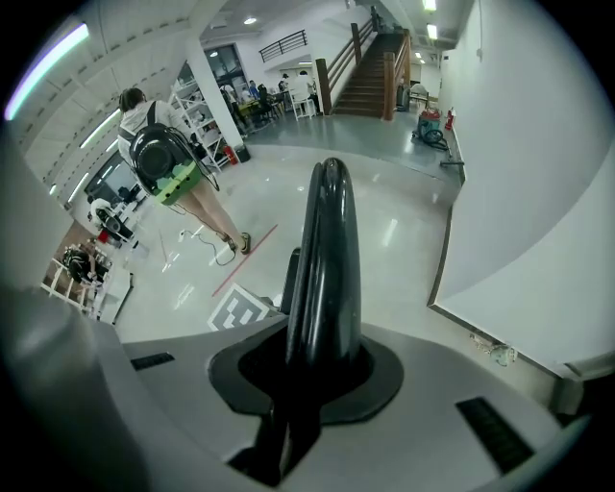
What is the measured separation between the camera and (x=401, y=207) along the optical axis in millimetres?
1260

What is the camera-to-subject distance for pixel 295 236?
1.306 m

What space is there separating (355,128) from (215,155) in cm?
281.3

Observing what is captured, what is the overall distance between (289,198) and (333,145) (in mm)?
902

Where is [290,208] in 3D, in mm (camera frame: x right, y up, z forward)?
(-209, 390, 1528)

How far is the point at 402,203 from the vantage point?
128.4cm

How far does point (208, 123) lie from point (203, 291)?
125.65 inches

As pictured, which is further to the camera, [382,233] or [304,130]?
[304,130]

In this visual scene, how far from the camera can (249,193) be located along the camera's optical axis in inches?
73.24

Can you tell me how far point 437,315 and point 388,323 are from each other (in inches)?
14.34

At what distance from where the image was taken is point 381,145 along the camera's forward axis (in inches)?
57.85

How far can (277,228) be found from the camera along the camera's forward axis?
140.5 cm

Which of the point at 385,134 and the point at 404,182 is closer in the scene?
the point at 404,182

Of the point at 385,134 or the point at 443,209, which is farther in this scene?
the point at 385,134

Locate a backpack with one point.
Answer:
[162, 159]

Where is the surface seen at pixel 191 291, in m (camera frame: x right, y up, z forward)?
(-1.201, -0.481, 1.196)

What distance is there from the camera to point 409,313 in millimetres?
796

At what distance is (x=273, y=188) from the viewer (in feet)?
5.886
